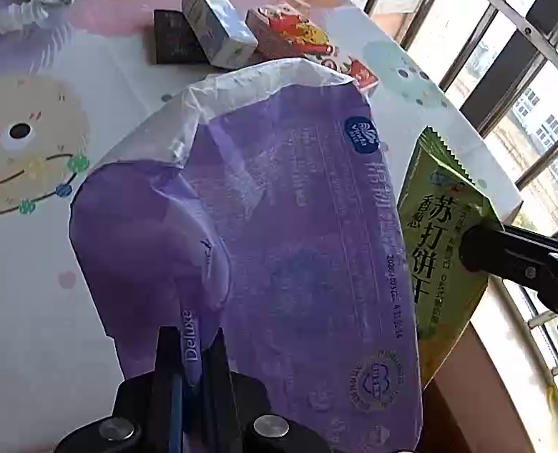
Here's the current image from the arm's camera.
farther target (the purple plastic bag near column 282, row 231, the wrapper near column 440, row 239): the wrapper
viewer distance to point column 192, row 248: 9 cm
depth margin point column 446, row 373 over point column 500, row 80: 21 cm
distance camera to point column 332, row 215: 13 cm
